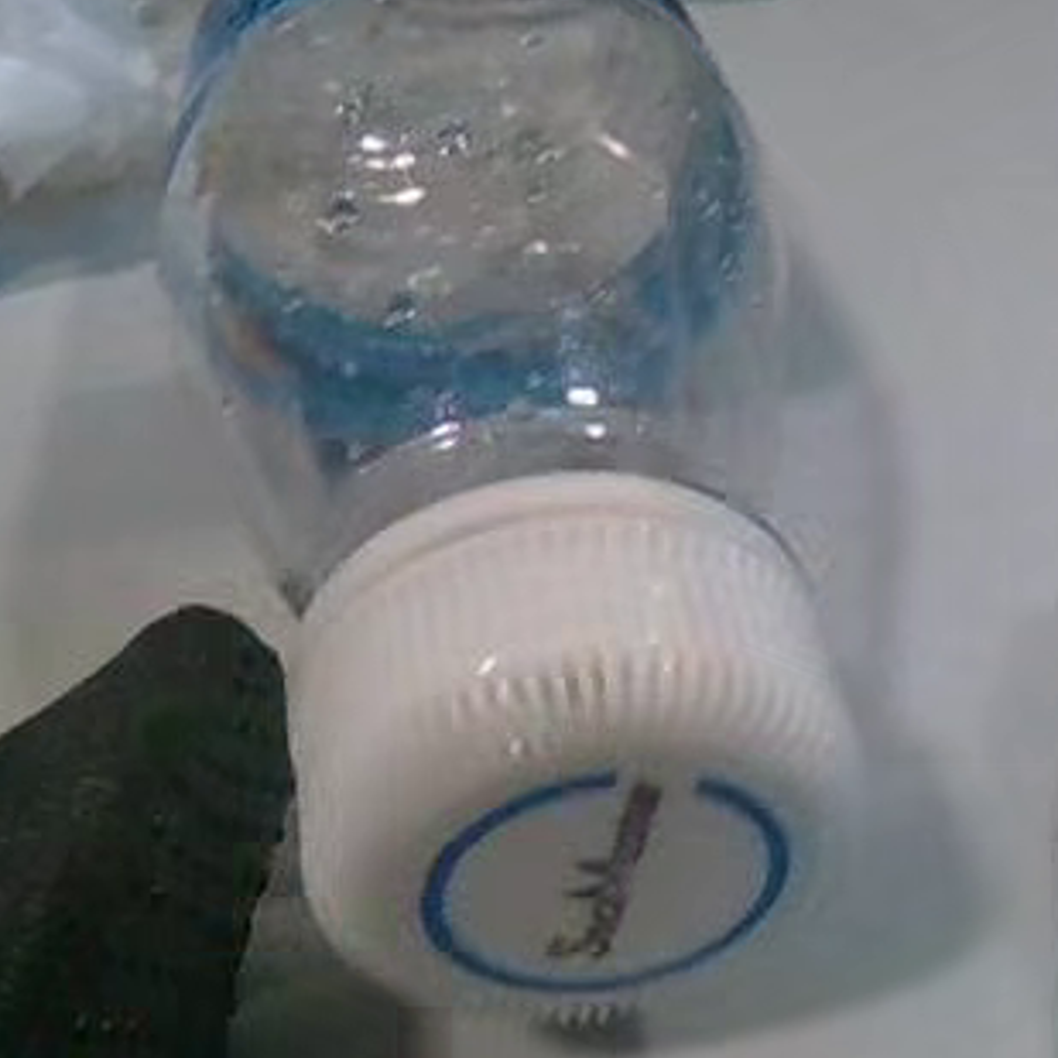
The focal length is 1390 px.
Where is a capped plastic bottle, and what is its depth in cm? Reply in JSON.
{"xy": [494, 539], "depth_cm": 7.0}
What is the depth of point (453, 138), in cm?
9.9
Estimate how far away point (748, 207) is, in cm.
10.6
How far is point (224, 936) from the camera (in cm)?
8.8
